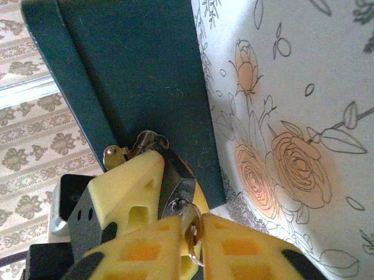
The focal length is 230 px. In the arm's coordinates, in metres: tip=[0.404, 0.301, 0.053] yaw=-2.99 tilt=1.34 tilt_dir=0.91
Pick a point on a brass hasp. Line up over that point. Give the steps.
Brass hasp: pixel (117, 155)
Going straight down, the gripper lands at: (273, 196)
Gap right in the image ≈ -0.048 m
Gap up in the image ≈ -0.019 m (measured parallel to the ground, though from here the point appears above the landing spot)
Image right, in the arm's axes = (cos(yaw), sin(yaw)) = (cos(-2.99), sin(-2.99)) = (-0.989, -0.151)
Image up, in the arm's axes = (-sin(yaw), cos(yaw)) = (0.151, -0.989)
Move = gap right × image right + gap up × image up = -0.048 × (-0.989, -0.151) + (-0.019) × (0.151, -0.989) = (0.045, 0.026) m
Target = tip + move = (0.404, 0.301) + (0.045, 0.026) = (0.449, 0.327) m
Length of the move = √(0.045² + 0.026²) = 0.052 m
Lined up before moving (within 0.02 m)? 0.052 ≥ 0.02, so no
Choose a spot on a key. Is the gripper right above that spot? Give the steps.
Key: pixel (191, 224)
Going straight down, the gripper lands at: (273, 196)
Gap right in the image ≈ 0.000 m
Gap up in the image ≈ 0.007 m (measured parallel to the ground, though from here the point appears below the landing spot)
Image right, in the arm's axes = (cos(yaw), sin(yaw)) = (cos(-2.99), sin(-2.99)) = (-0.989, -0.151)
Image up, in the arm's axes = (-sin(yaw), cos(yaw)) = (0.151, -0.989)
Move = gap right × image right + gap up × image up = 0.000 × (-0.989, -0.151) + 0.007 × (0.151, -0.989) = (0.001, -0.007) m
Target = tip + move = (0.404, 0.301) + (0.001, -0.007) = (0.405, 0.294) m
Length of the move = √(0.001² + (-0.007)²) = 0.007 m
Lined up (within 0.02 m)? 0.007 < 0.02, so yes
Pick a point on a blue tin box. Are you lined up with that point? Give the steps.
Blue tin box: pixel (134, 76)
Going straight down, the gripper lands at: (273, 196)
Gap right in the image ≈ -0.078 m
Gap up in the image ≈ 0.003 m
Image right, in the arm's axes = (cos(yaw), sin(yaw)) = (cos(-2.99), sin(-2.99)) = (-0.989, -0.151)
Image up, in the arm's axes = (-sin(yaw), cos(yaw)) = (0.151, -0.989)
Move = gap right × image right + gap up × image up = -0.078 × (-0.989, -0.151) + 0.003 × (0.151, -0.989) = (0.078, 0.009) m
Target = tip + move = (0.404, 0.301) + (0.078, 0.009) = (0.482, 0.310) m
Length of the move = √(0.078² + 0.009²) = 0.079 m
Lined up (within 0.02 m)? 0.079 ≥ 0.02, so no
